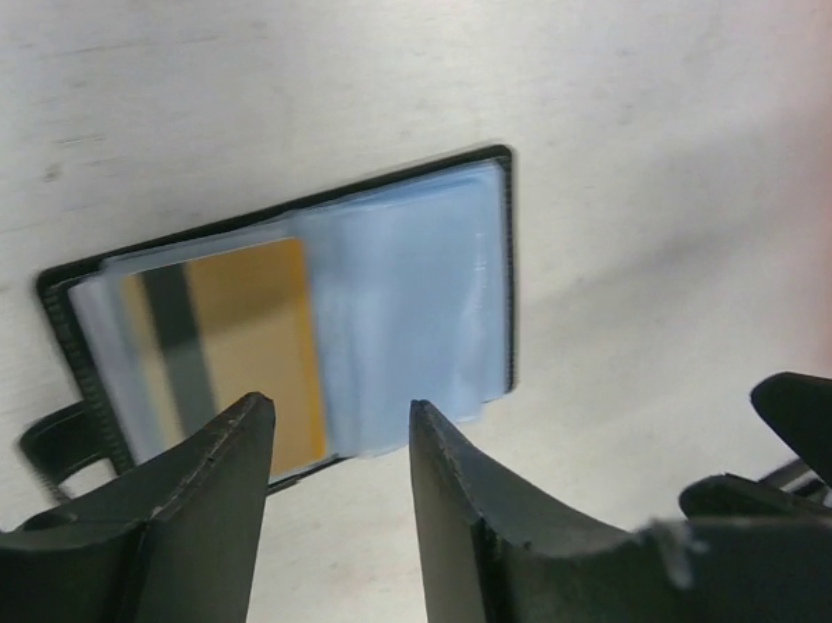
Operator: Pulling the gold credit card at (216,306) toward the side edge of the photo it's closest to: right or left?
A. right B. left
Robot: B.
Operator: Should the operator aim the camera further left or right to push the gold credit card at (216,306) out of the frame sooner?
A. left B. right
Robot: B.
